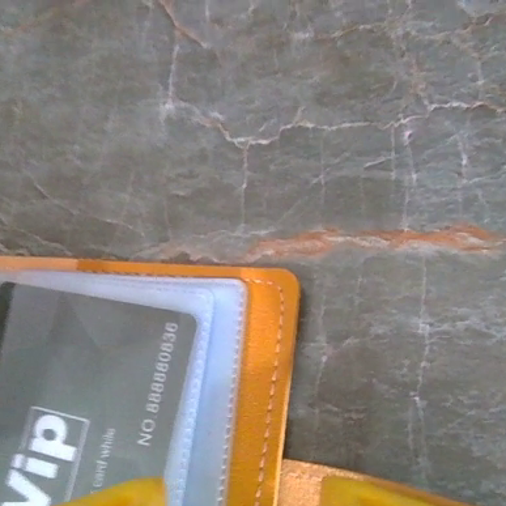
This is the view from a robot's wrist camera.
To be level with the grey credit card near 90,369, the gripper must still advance 3 centimeters.
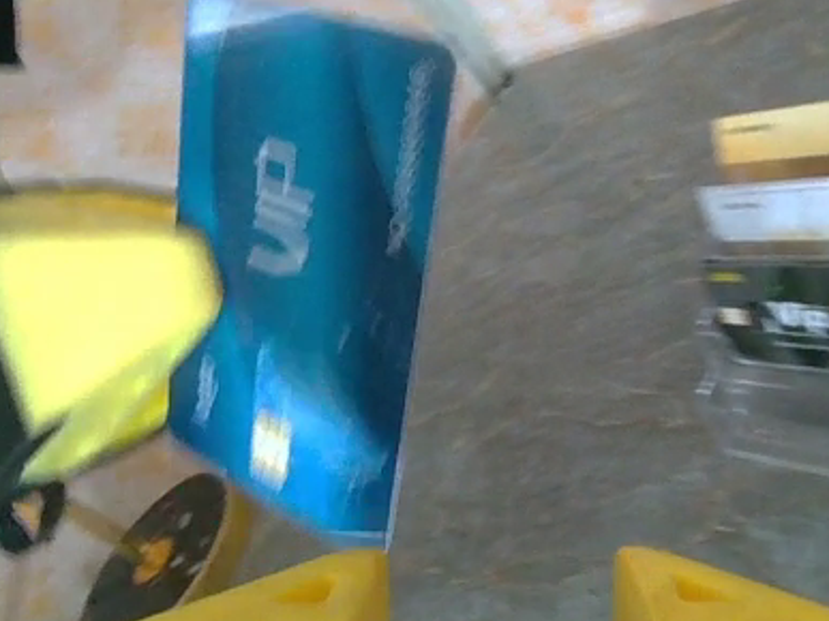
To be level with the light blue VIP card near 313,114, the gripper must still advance 6 centimeters.
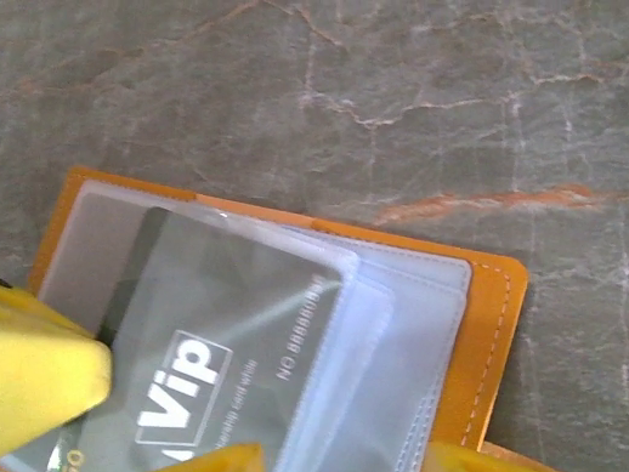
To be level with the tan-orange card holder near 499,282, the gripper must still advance 3 centimeters.
